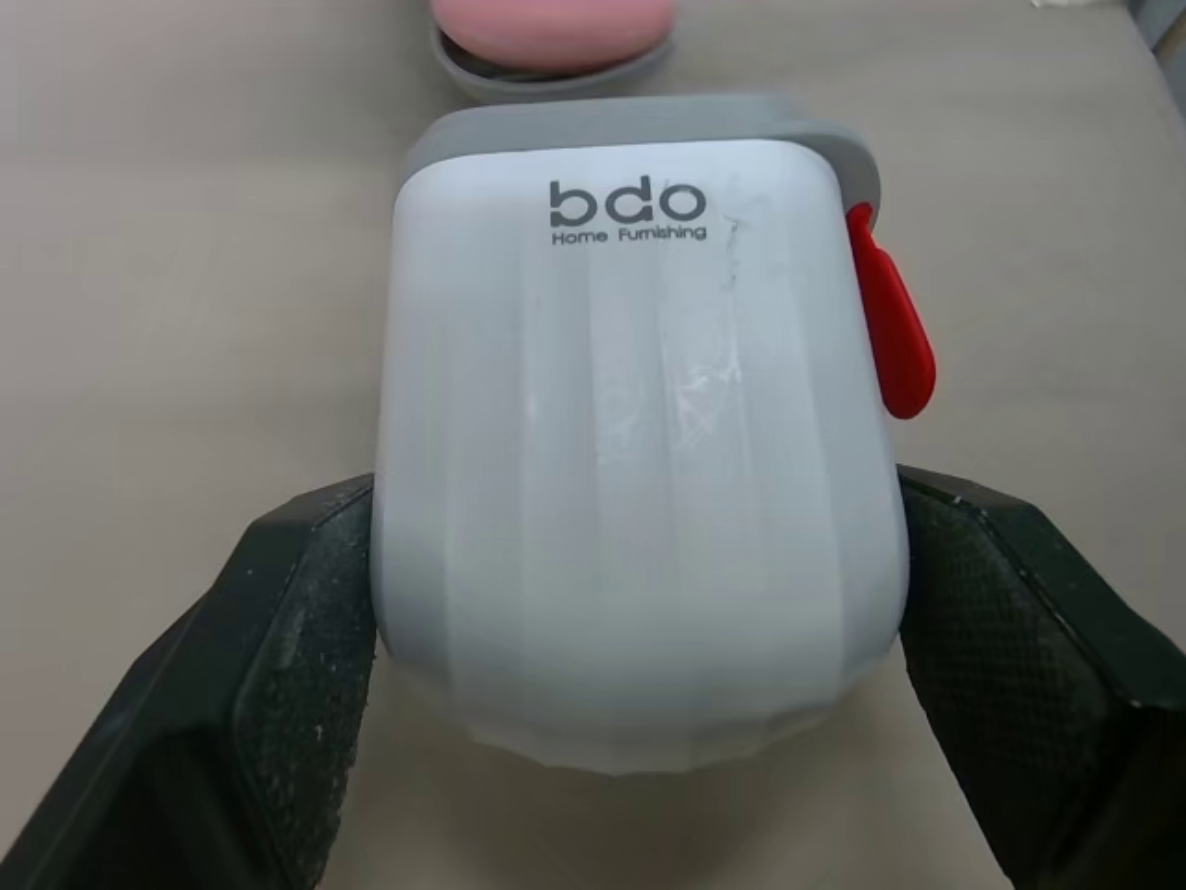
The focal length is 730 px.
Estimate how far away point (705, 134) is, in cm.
9.4
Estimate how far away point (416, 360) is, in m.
0.08
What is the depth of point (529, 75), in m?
0.17
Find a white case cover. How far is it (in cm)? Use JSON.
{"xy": [630, 425], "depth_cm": 7.7}
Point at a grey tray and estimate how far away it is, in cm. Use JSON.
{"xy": [558, 82], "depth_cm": 16.7}
